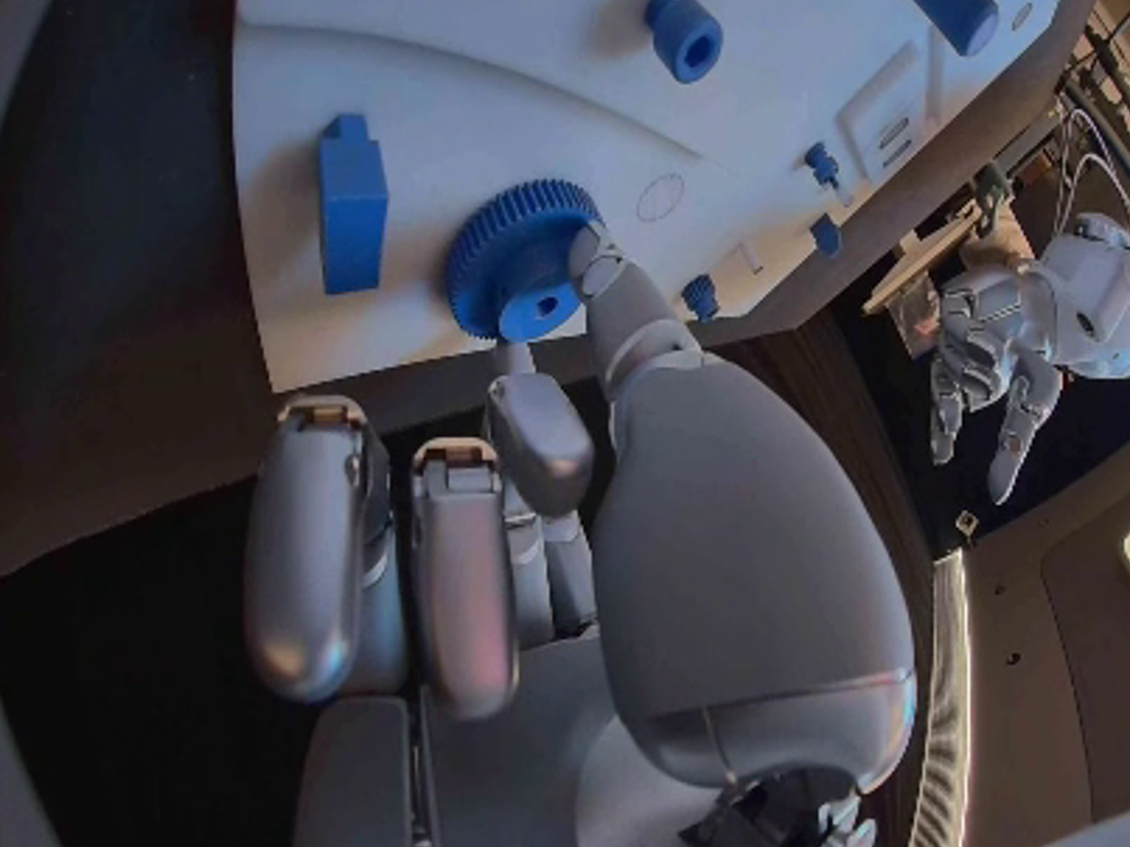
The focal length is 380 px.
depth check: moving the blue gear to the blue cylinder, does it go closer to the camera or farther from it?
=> closer
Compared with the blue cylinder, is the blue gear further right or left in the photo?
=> left
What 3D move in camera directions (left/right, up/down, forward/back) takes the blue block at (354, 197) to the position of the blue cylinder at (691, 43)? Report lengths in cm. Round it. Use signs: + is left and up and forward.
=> [-6, +3, +1]
